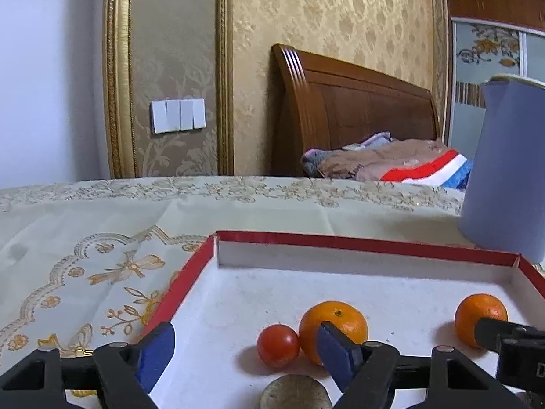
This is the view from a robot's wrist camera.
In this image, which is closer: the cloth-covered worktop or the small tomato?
The small tomato
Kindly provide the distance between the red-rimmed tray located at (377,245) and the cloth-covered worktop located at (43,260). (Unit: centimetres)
~34.3 cm
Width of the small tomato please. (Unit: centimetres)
~2.6 cm
